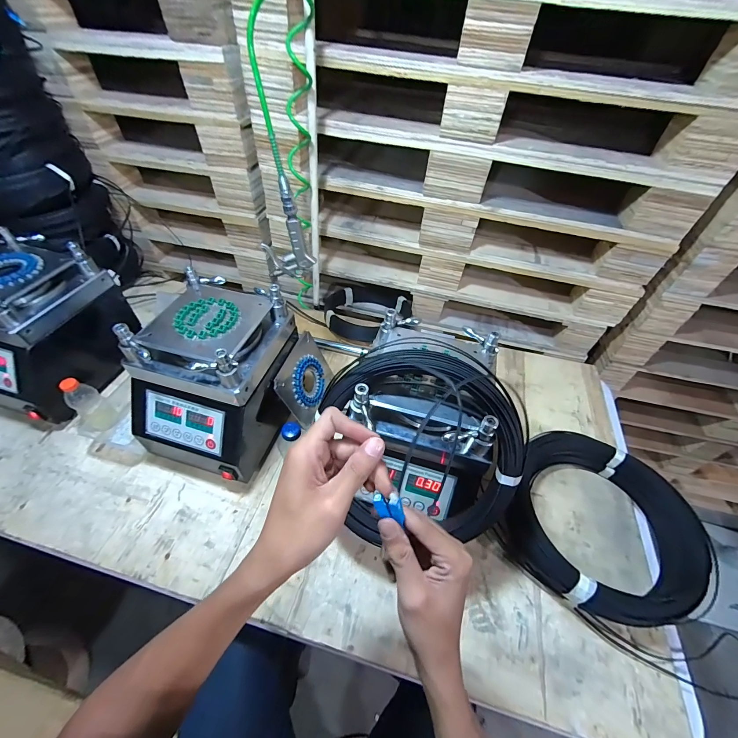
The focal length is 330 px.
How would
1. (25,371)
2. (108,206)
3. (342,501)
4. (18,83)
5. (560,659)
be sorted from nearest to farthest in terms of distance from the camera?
(342,501) < (560,659) < (25,371) < (18,83) < (108,206)

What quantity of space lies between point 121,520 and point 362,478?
23.57 inches

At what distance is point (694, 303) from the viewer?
83.9cm

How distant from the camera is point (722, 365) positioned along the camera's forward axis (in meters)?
0.962

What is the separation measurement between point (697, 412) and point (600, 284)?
0.669 m

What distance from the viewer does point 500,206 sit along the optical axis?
813mm

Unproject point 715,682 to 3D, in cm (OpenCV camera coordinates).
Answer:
(121.5, 109.8, 115.1)

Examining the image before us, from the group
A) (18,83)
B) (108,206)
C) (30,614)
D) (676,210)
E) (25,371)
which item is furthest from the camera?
(30,614)

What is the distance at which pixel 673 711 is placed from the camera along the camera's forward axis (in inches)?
18.72

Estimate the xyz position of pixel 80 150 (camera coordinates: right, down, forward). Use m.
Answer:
(-0.827, -0.625, 0.940)

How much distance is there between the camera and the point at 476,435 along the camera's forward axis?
17.26 inches

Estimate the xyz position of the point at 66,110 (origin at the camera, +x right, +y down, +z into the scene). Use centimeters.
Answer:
(-84.4, -72.2, 91.7)

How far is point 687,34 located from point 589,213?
1.705ft

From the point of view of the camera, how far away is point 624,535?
2.077 feet

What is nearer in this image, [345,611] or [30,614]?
[345,611]

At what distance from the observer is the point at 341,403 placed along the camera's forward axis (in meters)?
0.473

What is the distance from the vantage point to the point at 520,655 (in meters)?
0.508

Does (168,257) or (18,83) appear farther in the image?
(168,257)

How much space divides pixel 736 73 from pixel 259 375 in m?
0.980

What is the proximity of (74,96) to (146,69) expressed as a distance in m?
0.215

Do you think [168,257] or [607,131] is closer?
[607,131]

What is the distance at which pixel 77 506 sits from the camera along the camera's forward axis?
62.6cm

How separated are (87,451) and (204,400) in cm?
36.9
